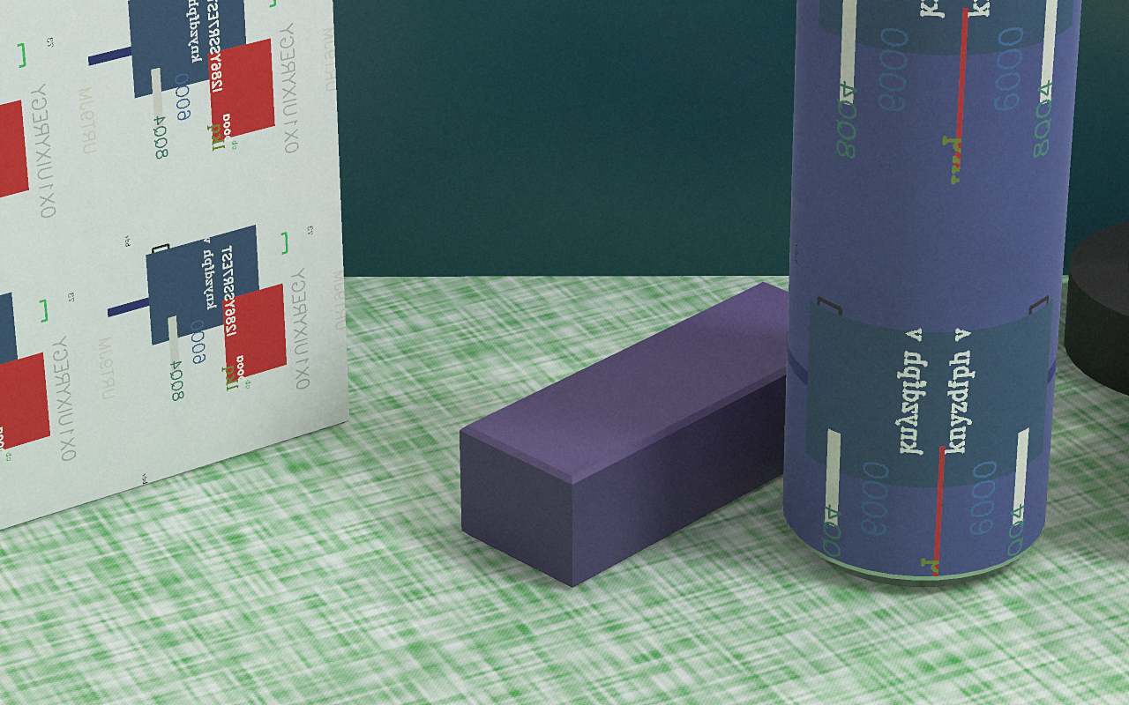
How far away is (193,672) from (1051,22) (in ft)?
0.663

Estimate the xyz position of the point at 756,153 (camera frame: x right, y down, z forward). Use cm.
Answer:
(4.4, -4.6, 77.8)

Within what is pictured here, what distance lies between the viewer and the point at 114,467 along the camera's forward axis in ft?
2.295

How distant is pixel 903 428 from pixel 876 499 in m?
0.017

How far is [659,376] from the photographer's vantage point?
0.694 metres

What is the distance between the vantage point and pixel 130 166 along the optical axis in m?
0.673

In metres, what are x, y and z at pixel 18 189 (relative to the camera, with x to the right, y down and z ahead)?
(-0.106, -0.032, 0.660)

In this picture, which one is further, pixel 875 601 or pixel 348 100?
pixel 348 100

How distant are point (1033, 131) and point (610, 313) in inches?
6.76

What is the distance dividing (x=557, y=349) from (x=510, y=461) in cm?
9.5

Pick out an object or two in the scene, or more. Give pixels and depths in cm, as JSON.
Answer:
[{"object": "block", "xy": [633, 441], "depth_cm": 67.0}]

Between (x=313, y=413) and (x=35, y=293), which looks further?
(x=313, y=413)

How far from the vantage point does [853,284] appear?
0.640 m

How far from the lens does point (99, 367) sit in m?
0.688

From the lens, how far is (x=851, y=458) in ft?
2.153

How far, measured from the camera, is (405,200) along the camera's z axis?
78.4cm

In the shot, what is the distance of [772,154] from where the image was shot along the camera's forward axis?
2.553 ft

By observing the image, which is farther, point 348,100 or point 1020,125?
point 348,100
